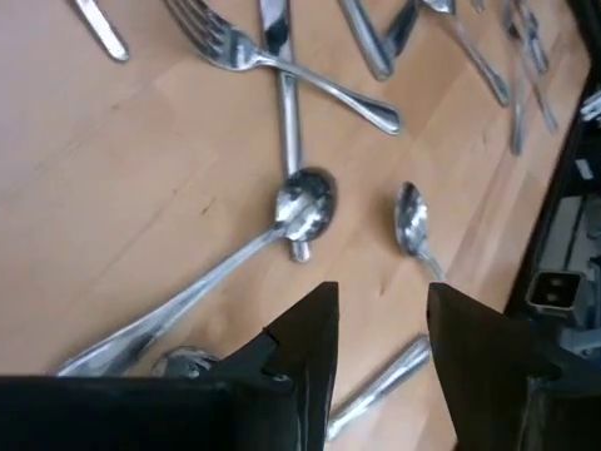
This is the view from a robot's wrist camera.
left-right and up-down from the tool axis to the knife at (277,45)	Left 4.4 centimetres, then up 7.6 centimetres
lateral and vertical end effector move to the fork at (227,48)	Left 6.8 centimetres, then up 7.3 centimetres
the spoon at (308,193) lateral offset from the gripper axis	Left 2.5 centimetres
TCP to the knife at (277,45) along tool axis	16.6 centimetres
